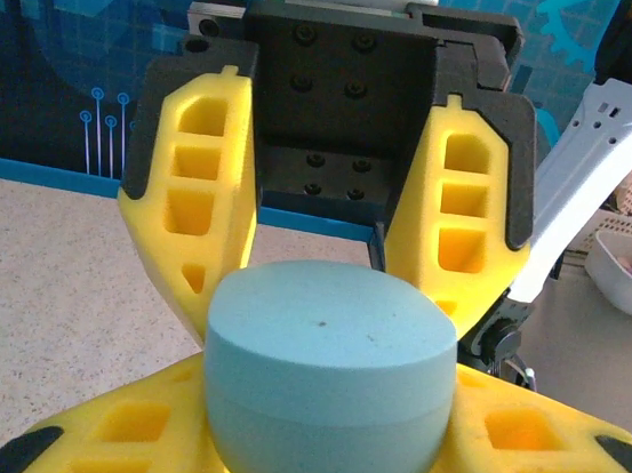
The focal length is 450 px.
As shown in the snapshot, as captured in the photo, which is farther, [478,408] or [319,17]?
[319,17]

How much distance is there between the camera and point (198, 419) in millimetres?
65

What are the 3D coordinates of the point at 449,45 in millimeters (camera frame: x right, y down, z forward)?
(34, -49, 111)

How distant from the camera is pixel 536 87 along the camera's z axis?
630 millimetres

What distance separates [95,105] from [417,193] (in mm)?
668

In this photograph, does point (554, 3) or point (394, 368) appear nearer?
point (394, 368)

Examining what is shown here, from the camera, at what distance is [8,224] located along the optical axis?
55.8 centimetres

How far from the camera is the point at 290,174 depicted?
6.12 inches

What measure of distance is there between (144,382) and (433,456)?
47mm

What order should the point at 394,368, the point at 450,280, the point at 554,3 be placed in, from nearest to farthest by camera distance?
the point at 394,368 < the point at 450,280 < the point at 554,3

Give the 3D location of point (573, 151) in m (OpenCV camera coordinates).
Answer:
(0.216, -0.072, 0.367)

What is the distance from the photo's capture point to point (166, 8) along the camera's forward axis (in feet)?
1.874

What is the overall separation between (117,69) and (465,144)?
2.086 feet

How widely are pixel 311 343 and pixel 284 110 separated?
9.3 centimetres

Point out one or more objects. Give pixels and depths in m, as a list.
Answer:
- case (332, 371): 0.056 m

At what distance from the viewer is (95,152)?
2.245 ft

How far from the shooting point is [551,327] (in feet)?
2.033

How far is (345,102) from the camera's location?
0.132 meters
